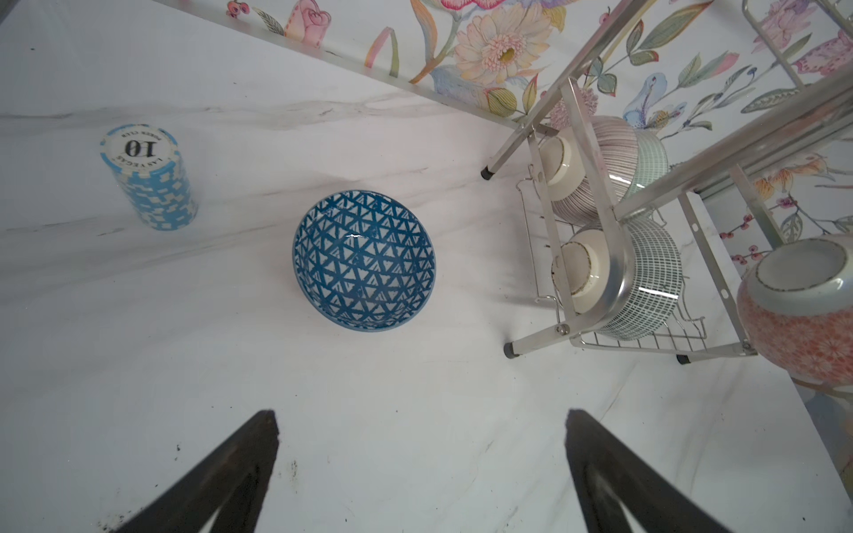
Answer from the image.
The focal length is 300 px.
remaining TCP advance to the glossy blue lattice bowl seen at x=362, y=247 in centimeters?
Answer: 20.6 cm
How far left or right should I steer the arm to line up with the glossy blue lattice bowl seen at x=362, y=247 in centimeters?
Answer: Left 5.6 cm
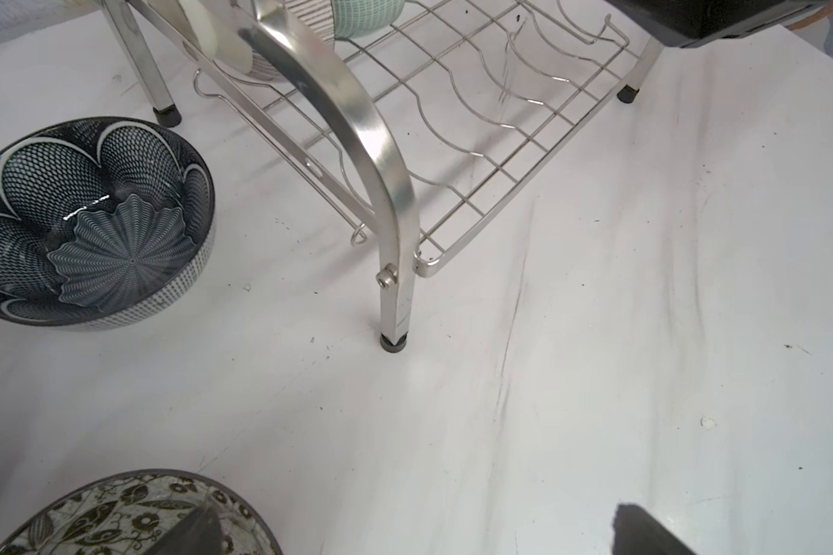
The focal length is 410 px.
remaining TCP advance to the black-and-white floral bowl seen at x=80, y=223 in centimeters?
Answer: 16.9 cm
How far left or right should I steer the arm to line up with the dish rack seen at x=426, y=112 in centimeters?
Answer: Right 1.1 cm
